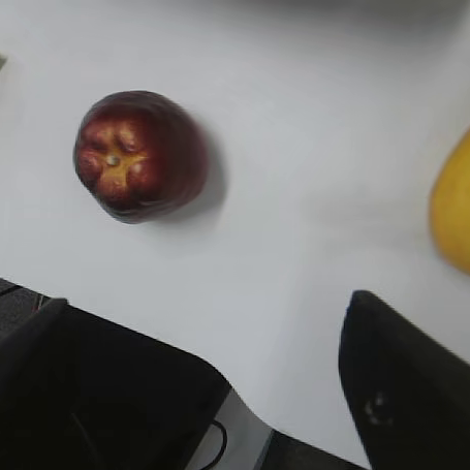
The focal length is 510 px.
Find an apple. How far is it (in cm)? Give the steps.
Pixel: (141, 160)
Opposite edges: (109, 95), (168, 212)
Apparent span = sqrt((168 - 109)**2 + (212 - 95)**2) = 131 px
Real span ~ 6.6 cm
Distance from the camera = focal length * real span / apparent span = 510 * 6.6 / 131 = 25.7 cm
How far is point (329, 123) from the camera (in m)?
0.299
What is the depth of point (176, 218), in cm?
32.5
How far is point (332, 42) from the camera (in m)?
0.294
